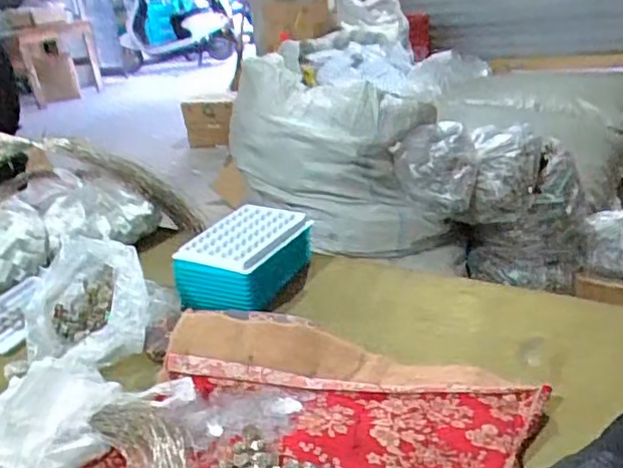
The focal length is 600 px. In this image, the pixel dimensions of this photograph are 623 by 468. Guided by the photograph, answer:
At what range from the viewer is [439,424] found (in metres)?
0.41

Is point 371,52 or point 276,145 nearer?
point 276,145

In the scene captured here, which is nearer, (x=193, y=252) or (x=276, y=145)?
(x=193, y=252)

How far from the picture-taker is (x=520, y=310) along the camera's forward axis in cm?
53.3

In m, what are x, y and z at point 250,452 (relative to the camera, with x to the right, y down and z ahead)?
(-0.042, 0.150, 0.409)

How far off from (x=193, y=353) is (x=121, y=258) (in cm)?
14.7

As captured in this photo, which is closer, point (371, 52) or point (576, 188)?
point (576, 188)

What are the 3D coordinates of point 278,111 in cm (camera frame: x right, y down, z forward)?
(-9.5, -34.8, 170.1)

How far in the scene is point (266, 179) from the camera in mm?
1803

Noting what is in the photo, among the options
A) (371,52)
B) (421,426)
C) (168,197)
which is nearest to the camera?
(421,426)

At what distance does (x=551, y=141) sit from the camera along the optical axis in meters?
1.67

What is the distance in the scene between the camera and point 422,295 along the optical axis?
1.889 ft

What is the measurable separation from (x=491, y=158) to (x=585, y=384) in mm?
1258

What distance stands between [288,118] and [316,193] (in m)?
0.23

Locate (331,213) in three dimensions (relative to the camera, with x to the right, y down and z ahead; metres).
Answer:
(0.055, -0.057, 1.648)

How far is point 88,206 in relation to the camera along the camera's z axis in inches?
29.12

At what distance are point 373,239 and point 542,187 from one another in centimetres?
47.3

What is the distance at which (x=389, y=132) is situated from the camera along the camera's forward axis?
1.68 meters

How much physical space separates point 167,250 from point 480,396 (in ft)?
1.59

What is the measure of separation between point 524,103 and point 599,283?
3.887 ft

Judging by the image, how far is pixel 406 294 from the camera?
0.59m

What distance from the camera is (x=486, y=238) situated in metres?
1.66

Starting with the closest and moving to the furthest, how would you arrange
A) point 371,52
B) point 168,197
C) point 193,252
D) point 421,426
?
point 421,426, point 193,252, point 168,197, point 371,52
